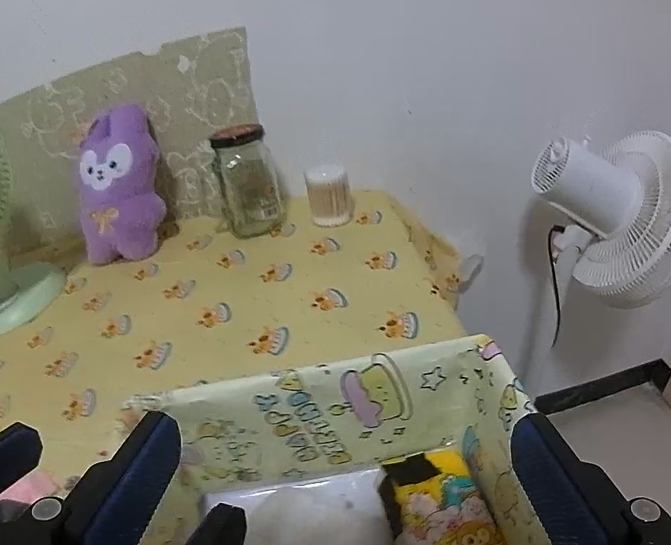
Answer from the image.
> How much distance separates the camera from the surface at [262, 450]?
22.4 cm
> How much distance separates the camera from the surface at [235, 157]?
52.9 cm
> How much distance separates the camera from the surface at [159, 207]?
57.6 cm
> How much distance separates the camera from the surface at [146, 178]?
56.0 cm
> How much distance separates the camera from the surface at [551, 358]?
98.4 cm
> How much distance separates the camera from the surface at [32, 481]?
26.1 cm
